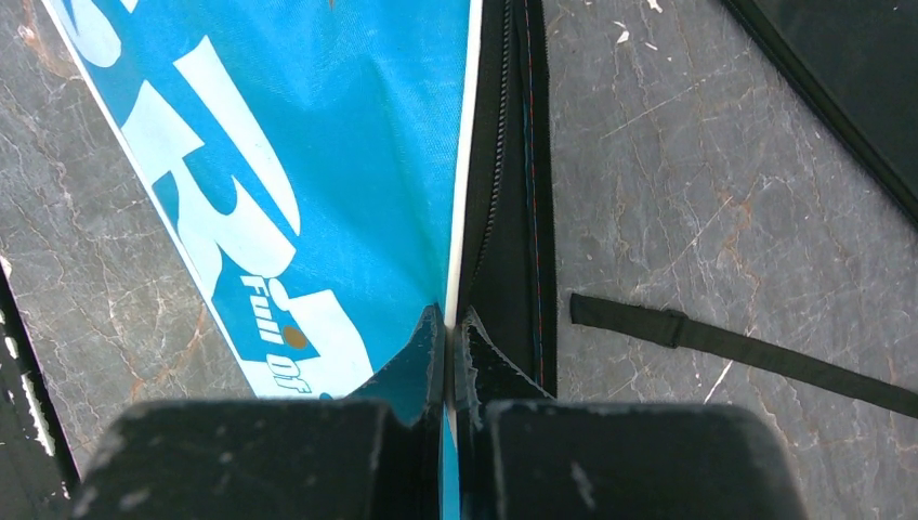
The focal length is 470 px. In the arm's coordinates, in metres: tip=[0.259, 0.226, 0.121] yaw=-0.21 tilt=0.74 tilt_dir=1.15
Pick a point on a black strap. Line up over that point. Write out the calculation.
Black strap: pixel (664, 327)
Spot straight below the gripper: (415, 258)
Gap right in the image: about 0.153 m
Gap up in the image: about -0.047 m
Image right, in the arm's axes = (cos(yaw), sin(yaw)) = (cos(-0.21), sin(-0.21)) = (0.978, -0.208)
Image up, in the arm's axes = (-sin(yaw), cos(yaw)) = (0.208, 0.978)
Move = gap right * image right + gap up * image up = 0.153 * (0.978, -0.208) + (-0.047) * (0.208, 0.978) = (0.140, -0.078) m
New position = tip + move = (0.259, 0.226) + (0.140, -0.078) = (0.399, 0.148) m
Length of the move = sqrt(0.140^2 + (-0.078)^2) = 0.160 m
Lined up before the move (within 0.02 m)? 0.160 >= 0.02, so no
